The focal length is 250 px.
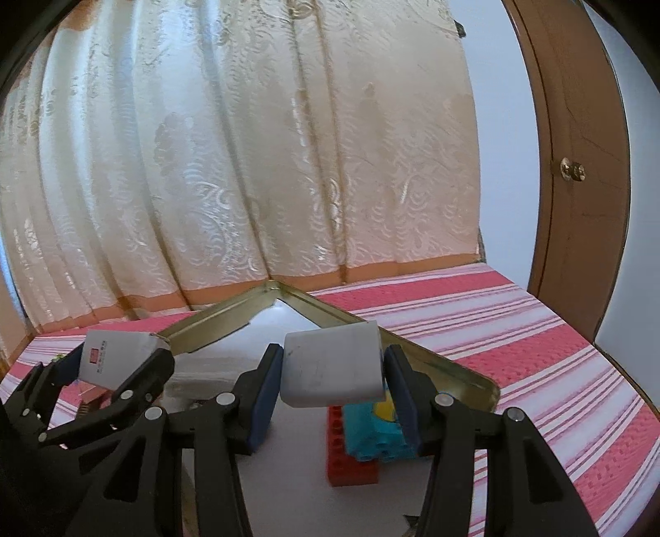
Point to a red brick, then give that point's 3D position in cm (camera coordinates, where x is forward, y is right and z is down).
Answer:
(350, 454), at (12.3, 1.0, 9.8)

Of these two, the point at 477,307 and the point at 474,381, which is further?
the point at 477,307

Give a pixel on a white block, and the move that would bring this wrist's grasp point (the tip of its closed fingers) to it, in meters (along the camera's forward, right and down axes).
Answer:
(331, 370), offset (-0.023, -0.002, 0.001)

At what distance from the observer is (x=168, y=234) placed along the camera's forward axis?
0.327m

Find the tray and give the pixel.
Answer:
[412,350]

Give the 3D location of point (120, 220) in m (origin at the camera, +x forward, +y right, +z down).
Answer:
(0.280, -0.327, -0.098)

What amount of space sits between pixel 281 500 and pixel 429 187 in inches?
15.69

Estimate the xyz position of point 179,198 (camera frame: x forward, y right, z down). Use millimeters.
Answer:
(297, -218, -122)

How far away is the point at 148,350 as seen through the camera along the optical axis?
11.6 centimetres

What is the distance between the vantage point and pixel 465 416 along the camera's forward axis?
6.4 cm

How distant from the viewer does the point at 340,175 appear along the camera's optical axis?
310 mm

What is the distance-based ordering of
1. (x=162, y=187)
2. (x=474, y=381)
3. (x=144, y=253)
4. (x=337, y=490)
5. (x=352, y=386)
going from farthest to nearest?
1. (x=144, y=253)
2. (x=162, y=187)
3. (x=474, y=381)
4. (x=337, y=490)
5. (x=352, y=386)

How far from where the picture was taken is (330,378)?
0.340 feet

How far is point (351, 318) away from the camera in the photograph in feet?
0.775

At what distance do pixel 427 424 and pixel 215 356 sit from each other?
0.266 metres

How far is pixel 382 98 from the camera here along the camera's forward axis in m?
0.260

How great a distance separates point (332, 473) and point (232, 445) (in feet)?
0.311

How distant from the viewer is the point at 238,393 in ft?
0.259

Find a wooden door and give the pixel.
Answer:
[577, 186]

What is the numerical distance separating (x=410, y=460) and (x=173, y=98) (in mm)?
466

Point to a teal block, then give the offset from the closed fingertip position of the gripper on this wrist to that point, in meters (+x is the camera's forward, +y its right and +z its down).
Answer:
(378,433), offset (-0.016, 0.022, 0.040)

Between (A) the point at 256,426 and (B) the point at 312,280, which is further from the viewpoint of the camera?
(B) the point at 312,280
